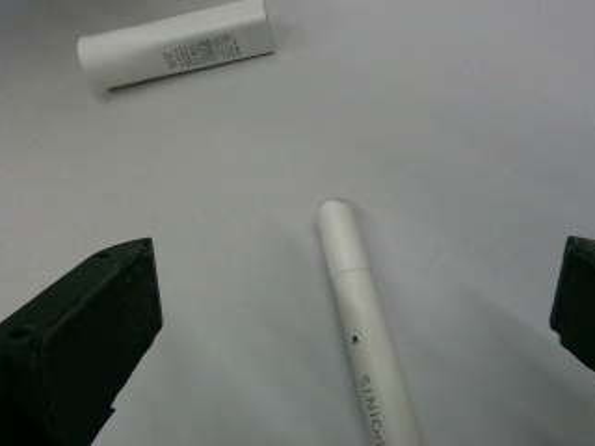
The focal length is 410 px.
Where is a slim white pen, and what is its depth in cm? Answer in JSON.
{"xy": [387, 413], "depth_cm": 9.9}
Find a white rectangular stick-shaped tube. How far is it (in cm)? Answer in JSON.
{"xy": [220, 34], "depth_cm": 18.4}
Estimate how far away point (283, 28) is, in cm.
20.5
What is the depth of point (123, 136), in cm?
18.3
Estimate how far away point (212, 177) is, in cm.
16.2
